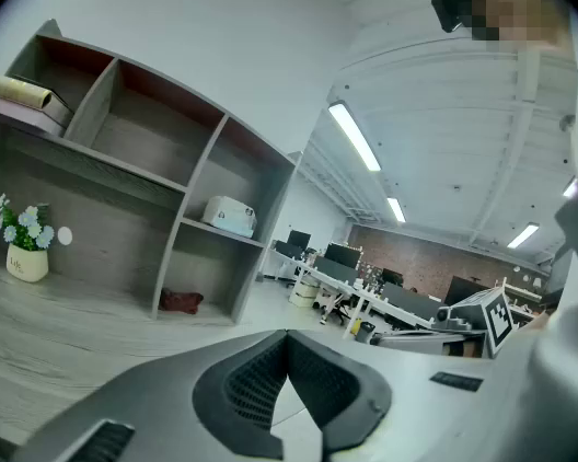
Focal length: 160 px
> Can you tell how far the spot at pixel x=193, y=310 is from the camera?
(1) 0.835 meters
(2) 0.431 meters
(2) 0.431 meters
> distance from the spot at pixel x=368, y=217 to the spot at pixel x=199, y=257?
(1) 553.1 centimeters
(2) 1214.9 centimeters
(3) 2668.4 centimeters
(1) 553.1 centimeters
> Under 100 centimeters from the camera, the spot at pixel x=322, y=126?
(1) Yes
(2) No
(2) No
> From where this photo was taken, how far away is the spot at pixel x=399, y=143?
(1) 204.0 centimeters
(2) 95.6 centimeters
(1) 204.0 centimeters
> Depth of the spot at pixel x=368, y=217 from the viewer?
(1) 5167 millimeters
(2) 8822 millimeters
(1) 5167 millimeters
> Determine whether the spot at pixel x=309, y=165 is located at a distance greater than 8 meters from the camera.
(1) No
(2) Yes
(1) No
